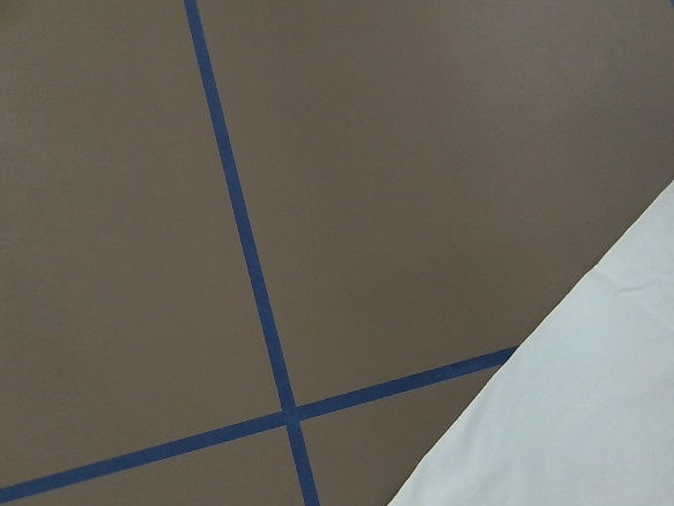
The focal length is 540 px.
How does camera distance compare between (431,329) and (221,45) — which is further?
(221,45)

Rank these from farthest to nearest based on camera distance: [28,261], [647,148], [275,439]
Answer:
[647,148] > [28,261] > [275,439]

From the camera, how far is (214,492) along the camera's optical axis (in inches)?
14.40

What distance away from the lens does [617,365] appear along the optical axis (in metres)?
0.39

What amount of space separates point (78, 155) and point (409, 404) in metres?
0.32

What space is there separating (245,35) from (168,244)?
184 mm

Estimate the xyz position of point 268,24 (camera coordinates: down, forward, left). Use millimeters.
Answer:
(-188, 448, 56)

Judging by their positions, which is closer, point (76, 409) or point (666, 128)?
point (76, 409)

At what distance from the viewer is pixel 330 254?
405 mm

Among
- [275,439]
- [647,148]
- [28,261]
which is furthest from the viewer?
[647,148]

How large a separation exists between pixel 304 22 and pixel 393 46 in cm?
7.6

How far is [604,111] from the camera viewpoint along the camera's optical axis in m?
0.43

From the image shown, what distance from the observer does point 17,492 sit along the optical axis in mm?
364

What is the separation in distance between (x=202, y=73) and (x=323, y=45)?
0.10 metres

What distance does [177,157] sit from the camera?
1.380 feet

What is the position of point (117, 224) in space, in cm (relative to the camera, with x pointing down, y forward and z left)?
(-2.1, 40.8, 16.6)

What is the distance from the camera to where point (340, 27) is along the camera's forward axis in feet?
1.47

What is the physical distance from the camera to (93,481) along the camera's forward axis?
367 millimetres

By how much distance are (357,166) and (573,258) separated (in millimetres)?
179

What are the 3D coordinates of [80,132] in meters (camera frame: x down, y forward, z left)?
(-0.094, 0.424, 0.201)

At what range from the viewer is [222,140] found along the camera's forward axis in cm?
42.4

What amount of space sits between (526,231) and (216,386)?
25.8 centimetres

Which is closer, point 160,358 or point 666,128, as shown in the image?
point 160,358
